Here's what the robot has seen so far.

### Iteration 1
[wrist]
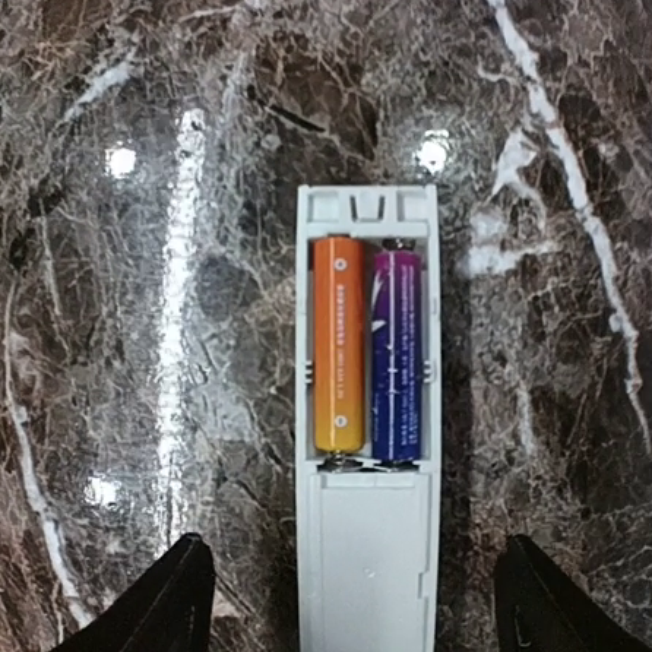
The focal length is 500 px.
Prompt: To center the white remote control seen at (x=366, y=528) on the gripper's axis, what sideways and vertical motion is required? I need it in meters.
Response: 0.002 metres right and 0.007 metres up to line up with the white remote control seen at (x=366, y=528).


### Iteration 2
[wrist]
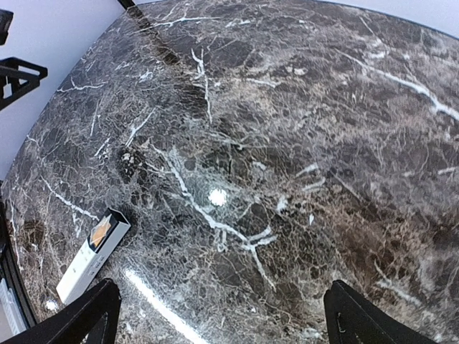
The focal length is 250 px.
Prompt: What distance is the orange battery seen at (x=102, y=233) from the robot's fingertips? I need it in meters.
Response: That's about 0.220 metres.

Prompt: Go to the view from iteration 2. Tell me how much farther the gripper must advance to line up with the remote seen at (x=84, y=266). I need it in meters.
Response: Looks like 0.115 metres.

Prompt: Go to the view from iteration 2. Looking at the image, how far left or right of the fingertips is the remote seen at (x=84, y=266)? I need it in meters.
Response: 0.168 metres left, approximately.

